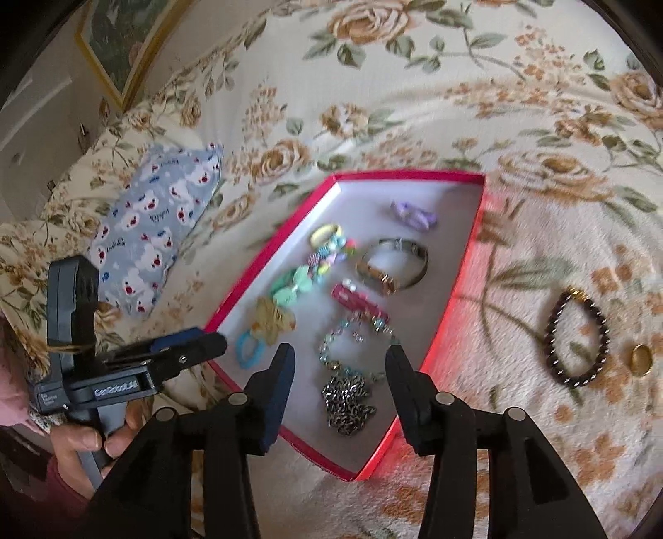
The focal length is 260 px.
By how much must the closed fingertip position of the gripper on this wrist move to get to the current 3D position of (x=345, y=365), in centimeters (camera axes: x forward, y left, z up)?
(5.5, -0.5, -2.5)

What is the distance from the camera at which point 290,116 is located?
0.481 metres

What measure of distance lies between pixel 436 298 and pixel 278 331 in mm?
141

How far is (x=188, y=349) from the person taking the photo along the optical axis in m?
0.151

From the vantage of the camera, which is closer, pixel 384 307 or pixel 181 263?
pixel 384 307

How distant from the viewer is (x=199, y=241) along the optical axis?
575 mm

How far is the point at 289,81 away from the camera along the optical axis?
429 mm

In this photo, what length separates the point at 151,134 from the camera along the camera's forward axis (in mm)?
612

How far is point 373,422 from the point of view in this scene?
0.149 m

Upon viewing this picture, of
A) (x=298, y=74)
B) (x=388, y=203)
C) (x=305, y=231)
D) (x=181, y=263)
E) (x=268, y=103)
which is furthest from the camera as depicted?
(x=181, y=263)

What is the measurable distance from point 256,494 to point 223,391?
0.118 metres

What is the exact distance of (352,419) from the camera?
153 mm

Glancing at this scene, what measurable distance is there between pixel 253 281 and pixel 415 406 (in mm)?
248

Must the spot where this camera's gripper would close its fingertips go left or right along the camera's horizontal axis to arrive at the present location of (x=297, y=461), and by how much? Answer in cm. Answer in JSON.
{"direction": "left", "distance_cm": 3.0}

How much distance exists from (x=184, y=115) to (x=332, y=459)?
3.238ft

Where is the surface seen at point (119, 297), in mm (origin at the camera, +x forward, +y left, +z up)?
(461, 537, -35)

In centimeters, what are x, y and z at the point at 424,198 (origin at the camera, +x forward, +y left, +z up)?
(26.6, -10.0, 9.6)

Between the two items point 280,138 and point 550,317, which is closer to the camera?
point 550,317

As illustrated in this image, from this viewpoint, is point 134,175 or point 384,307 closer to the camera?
point 384,307

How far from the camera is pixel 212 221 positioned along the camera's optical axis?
60.7 centimetres

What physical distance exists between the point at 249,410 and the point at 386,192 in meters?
0.294

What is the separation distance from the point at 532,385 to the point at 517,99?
1.551 feet

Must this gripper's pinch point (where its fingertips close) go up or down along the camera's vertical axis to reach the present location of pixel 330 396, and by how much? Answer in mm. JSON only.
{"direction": "down", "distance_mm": 43}

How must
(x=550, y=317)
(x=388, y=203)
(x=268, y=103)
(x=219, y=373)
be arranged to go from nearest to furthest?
(x=550, y=317) → (x=219, y=373) → (x=388, y=203) → (x=268, y=103)

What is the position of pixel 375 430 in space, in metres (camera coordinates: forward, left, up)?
(0.144, -0.025, -0.095)

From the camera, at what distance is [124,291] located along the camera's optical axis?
46.1 centimetres

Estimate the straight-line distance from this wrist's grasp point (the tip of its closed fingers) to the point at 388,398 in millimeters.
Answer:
58
